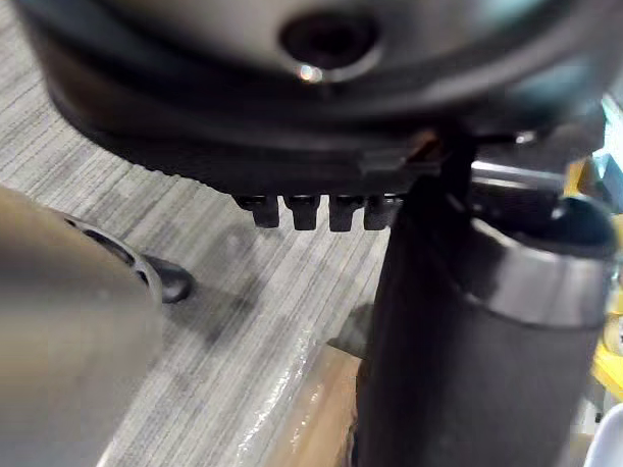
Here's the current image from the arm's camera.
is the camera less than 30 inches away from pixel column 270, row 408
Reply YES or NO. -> YES
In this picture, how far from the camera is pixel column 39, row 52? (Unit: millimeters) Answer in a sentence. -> Pixel column 39, row 52 sits 54 millimeters from the camera.
